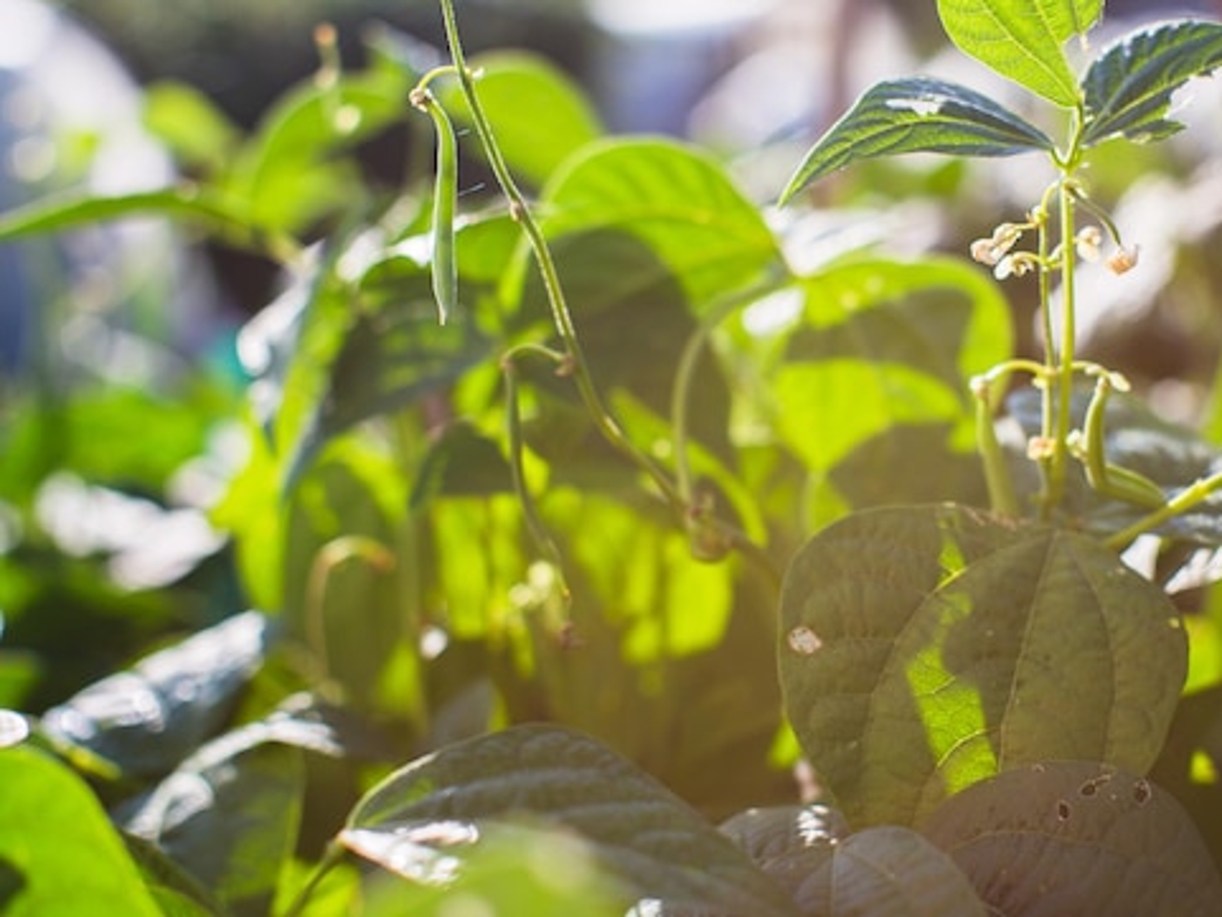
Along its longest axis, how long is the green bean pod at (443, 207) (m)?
0.051 meters
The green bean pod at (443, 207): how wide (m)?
0.005 meters
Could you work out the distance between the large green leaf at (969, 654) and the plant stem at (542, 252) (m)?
0.131 meters
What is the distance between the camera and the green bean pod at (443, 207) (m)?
0.542 meters
